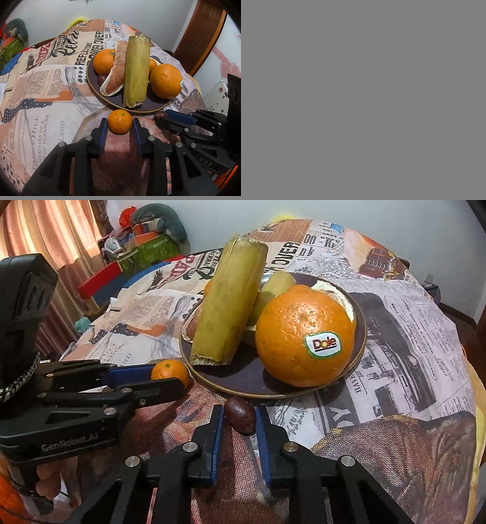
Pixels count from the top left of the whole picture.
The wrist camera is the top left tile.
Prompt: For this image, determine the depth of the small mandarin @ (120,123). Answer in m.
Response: Approximately 0.109 m

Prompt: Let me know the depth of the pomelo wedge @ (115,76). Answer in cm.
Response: Approximately 14.1 cm

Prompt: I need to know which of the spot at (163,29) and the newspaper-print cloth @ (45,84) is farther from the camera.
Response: The spot at (163,29)

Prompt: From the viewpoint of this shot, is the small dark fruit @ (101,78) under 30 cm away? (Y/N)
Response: Y

